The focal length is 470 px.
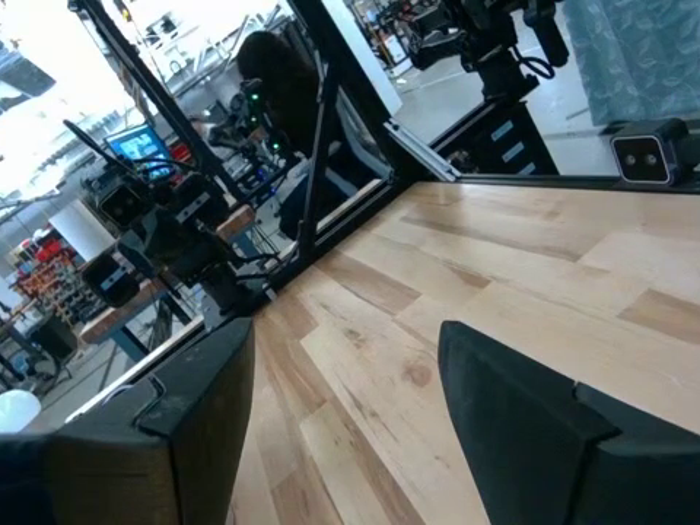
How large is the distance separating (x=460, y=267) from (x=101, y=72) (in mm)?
4656

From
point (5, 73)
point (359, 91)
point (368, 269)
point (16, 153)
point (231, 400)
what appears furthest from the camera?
point (16, 153)

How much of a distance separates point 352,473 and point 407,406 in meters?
0.066

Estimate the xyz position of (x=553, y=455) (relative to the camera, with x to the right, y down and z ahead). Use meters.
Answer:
(0.029, 0.027, 0.069)

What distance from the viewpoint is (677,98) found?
2233 mm

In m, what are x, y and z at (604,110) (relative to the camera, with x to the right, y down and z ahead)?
(1.307, -0.786, 2.534)

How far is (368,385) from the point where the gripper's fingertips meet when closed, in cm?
32.3

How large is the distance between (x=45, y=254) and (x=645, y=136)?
5.160m

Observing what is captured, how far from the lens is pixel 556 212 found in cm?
47.9

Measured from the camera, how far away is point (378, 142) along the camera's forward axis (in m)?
0.775

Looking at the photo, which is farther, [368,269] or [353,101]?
[353,101]

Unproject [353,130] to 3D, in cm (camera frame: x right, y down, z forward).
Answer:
(0.5, -24.8, 89.4)

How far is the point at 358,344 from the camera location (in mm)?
486

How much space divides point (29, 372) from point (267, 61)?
4665 millimetres

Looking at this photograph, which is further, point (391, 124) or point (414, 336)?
point (391, 124)

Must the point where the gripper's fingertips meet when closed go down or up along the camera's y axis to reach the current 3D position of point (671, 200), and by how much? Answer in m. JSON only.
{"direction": "up", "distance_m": 0.069}

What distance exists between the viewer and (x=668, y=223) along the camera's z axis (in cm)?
37.3

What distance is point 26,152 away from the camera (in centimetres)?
414.8

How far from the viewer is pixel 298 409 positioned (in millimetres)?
450

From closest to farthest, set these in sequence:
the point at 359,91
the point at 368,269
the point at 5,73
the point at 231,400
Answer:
the point at 231,400
the point at 368,269
the point at 359,91
the point at 5,73

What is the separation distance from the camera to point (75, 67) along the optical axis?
13.193ft

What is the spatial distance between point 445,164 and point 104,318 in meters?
1.413

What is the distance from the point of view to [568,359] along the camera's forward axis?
1.052 ft

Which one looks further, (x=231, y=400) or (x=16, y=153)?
(x=16, y=153)

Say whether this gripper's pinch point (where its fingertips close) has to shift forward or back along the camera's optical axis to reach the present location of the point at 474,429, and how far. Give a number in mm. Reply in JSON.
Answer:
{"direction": "back", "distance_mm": 19}

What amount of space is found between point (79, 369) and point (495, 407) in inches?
224.20

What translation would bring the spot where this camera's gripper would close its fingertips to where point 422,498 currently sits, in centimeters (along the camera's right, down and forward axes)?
(4.3, 12.6, 18.4)
